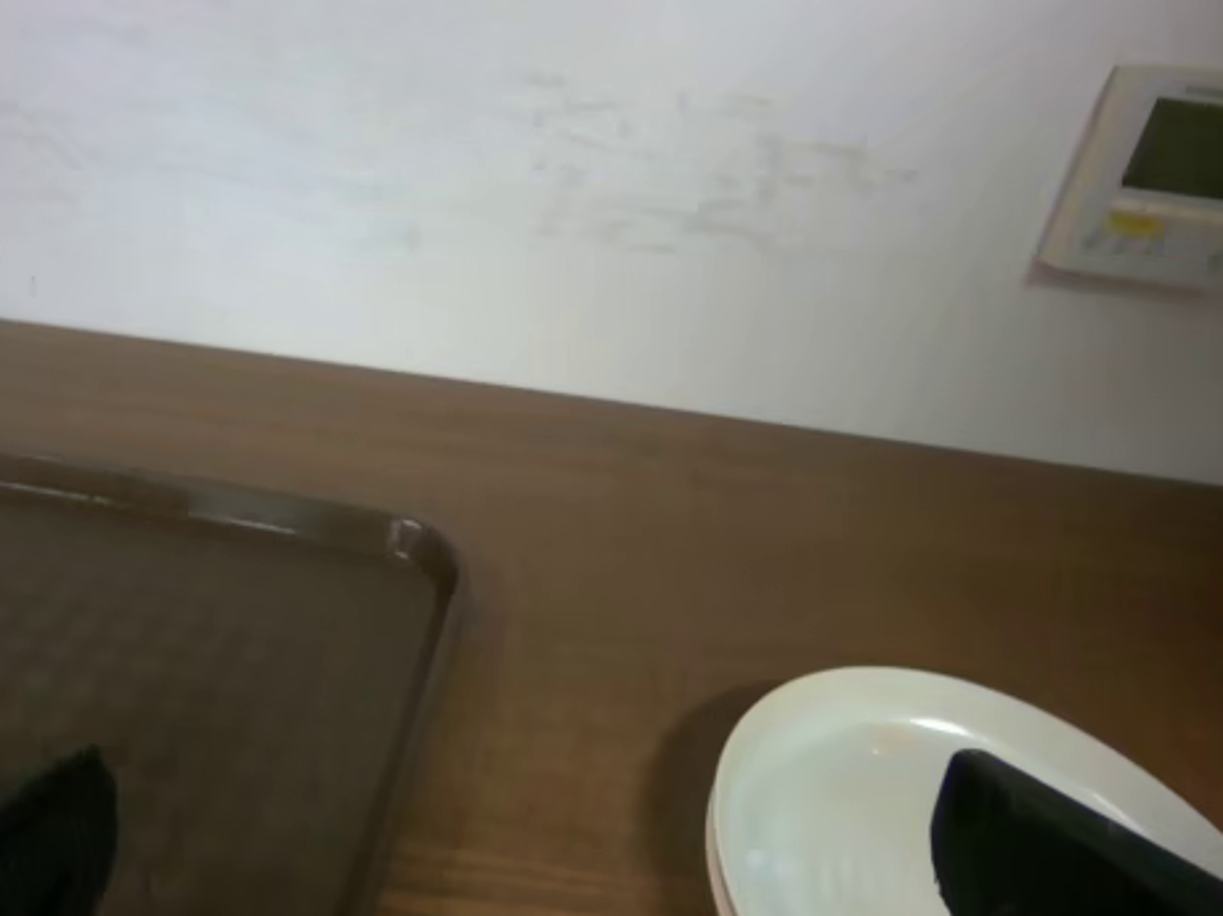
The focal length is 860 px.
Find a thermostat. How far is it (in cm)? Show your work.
Pixel: (1181, 173)
Edges: (1169, 285), (1199, 72)
Size in pixels = √((1199 - 1169)² + (285 - 72)²) = 215 px
True size ≈ 12.9 cm
Depth = focal length × true size / size in pixels = 860 × 12.9 / 215 = 51.6 cm
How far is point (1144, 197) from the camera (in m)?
0.538
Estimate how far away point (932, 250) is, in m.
0.570
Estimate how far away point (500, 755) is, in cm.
32.3
